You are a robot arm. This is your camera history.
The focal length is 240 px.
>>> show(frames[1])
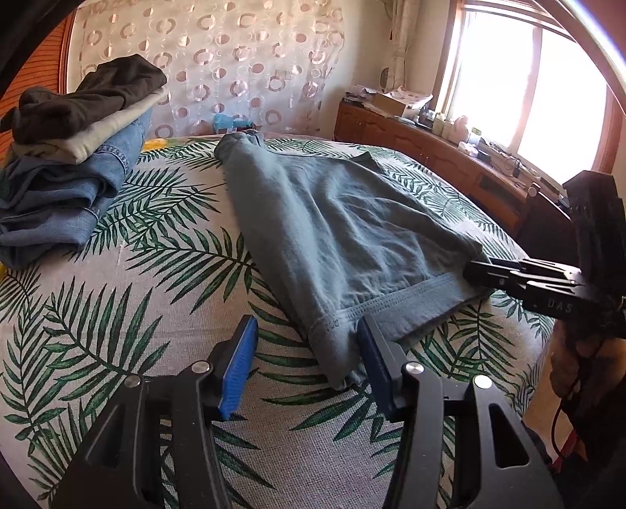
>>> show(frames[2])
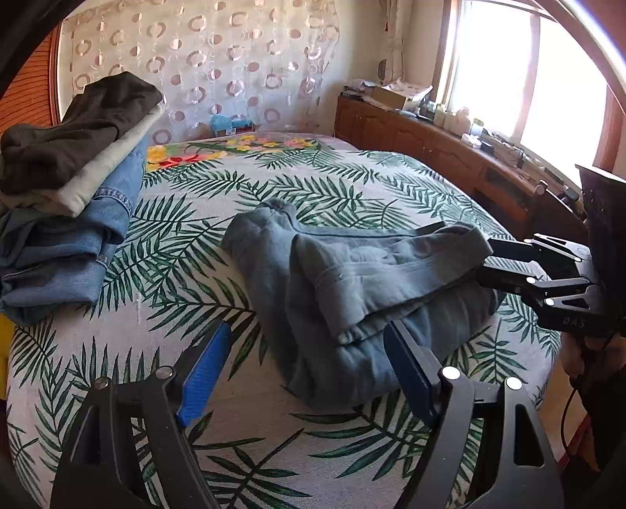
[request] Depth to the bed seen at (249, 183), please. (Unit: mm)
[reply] 274 millimeters
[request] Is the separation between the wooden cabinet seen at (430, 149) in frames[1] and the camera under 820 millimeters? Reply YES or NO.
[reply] NO
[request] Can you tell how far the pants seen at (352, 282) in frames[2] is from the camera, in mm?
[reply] 118 millimeters
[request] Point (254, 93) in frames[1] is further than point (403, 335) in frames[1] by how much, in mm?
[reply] 1445 millimeters
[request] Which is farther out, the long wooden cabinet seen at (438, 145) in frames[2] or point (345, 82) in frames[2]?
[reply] point (345, 82) in frames[2]
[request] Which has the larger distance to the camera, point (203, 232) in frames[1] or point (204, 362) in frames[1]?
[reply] point (203, 232) in frames[1]
